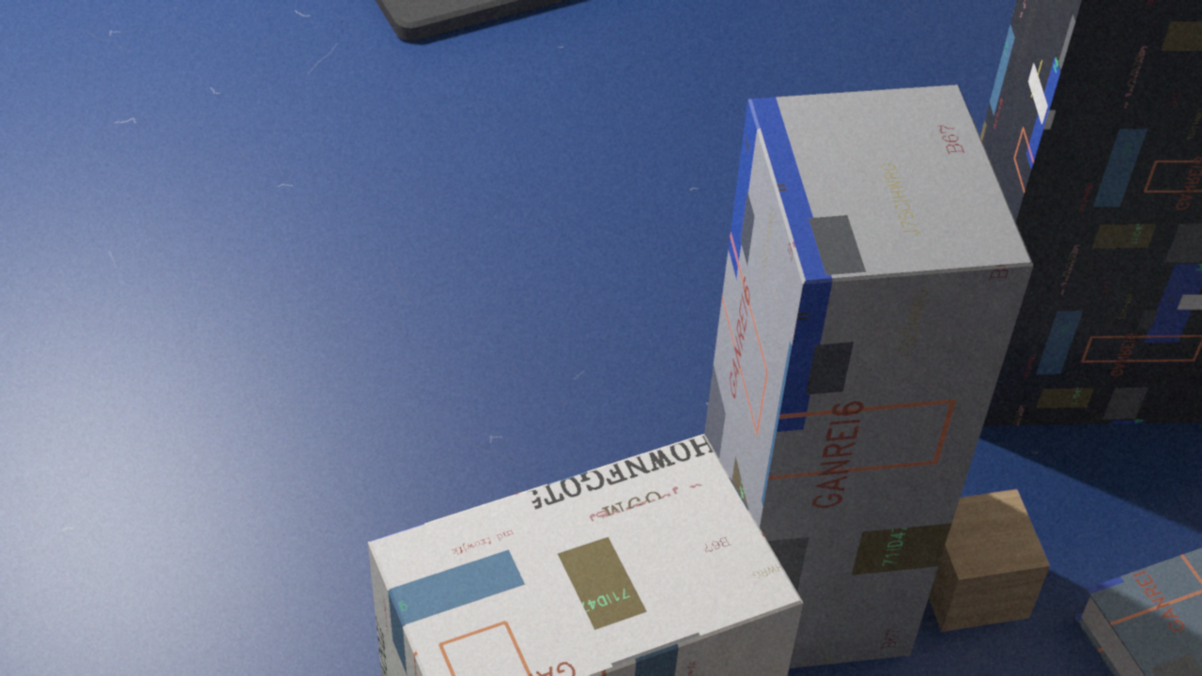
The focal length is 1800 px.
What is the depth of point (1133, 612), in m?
0.662
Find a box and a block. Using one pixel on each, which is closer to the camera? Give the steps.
Box: at (861, 347), depth ≈ 52.7 cm
Block: at (988, 563), depth ≈ 65.5 cm
Depths: 52.7 < 65.5
Closer to the camera: box
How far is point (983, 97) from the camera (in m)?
0.879
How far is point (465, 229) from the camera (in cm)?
80.6
